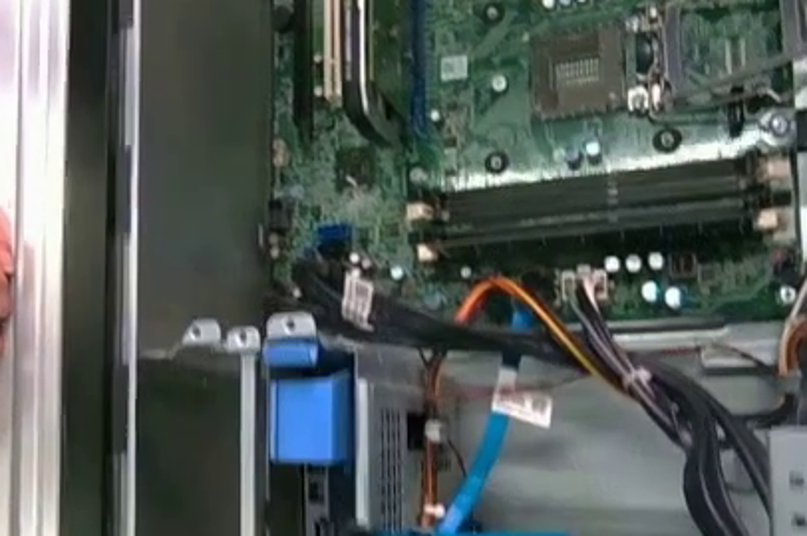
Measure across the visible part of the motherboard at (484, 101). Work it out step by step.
Physical size ≈ 24.7 cm
Opposite edges: (277, 95), (793, 110)
Size in the image = √((793 - 277)² + (110 - 95)²) = 516 px
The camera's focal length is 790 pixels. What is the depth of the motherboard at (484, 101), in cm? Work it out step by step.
Depth = focal length · physical size / size in the image = 790 · 24.7 / 516 = 37.8 cm
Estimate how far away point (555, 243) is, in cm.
35.3
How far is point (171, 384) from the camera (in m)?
0.337
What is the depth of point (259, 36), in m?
0.421
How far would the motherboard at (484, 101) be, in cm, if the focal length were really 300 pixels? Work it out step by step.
Depth = focal length · physical size / size in the image = 300 · 24.7 / 516 = 14.4 cm
